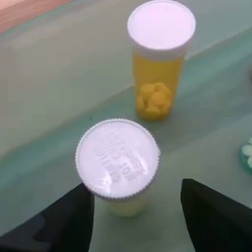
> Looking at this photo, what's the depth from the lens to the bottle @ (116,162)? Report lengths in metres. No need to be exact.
0.09 metres
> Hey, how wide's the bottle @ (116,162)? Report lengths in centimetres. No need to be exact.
3 centimetres
